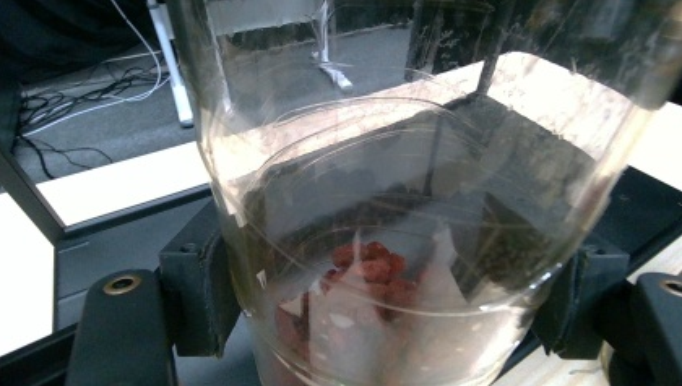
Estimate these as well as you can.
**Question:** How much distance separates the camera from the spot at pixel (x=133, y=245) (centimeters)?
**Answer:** Roughly 22.1 centimeters.

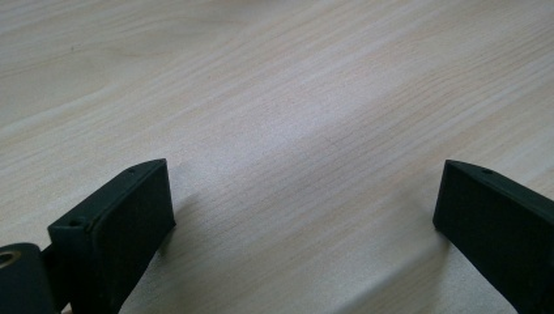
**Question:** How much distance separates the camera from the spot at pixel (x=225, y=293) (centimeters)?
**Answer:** Roughly 8.7 centimeters.

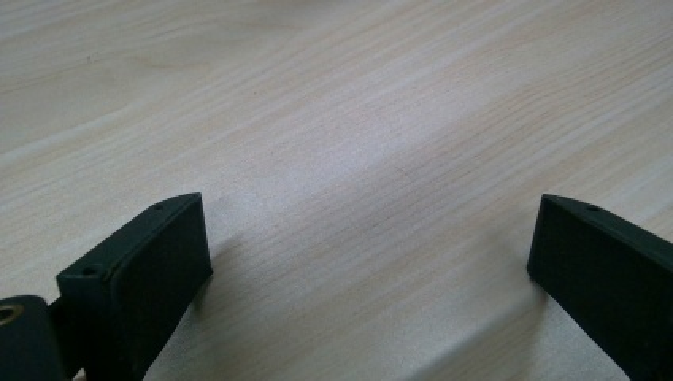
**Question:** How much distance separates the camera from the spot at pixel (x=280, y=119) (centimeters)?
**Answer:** Roughly 12.2 centimeters.

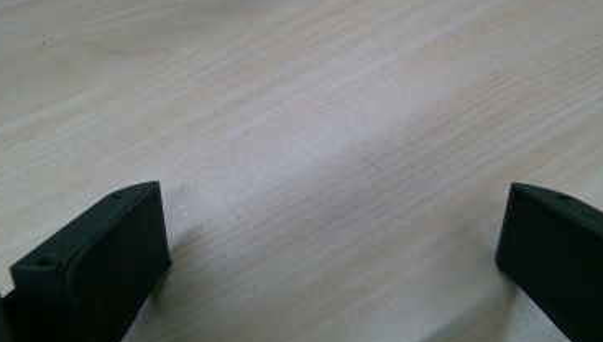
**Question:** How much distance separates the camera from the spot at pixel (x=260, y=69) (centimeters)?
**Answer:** Roughly 13.0 centimeters.

